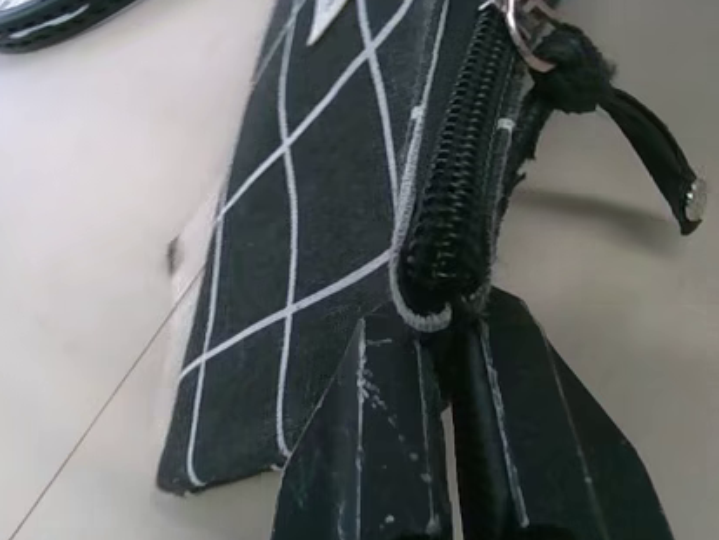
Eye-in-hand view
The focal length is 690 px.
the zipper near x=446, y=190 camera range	3.0in
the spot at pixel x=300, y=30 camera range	7.6in
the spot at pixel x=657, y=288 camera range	5.2in
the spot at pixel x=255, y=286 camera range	6.8in
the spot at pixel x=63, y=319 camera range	8.9in
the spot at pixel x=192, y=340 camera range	7.5in
